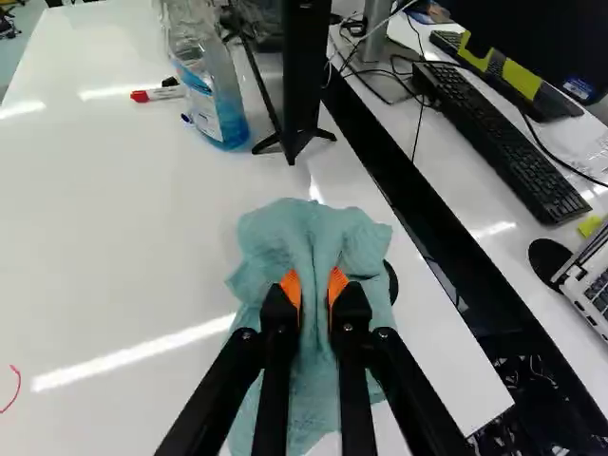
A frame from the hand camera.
> Tell me the distance from the camera to the red-capped marker at pixel [157, 94].
426mm
> what is distance of the tabletop at pixel [124, 237] to the camera
297mm
> Tell me how far into the scene the spray bottle at pixel [217, 100] sits, measured from the camera.
312mm
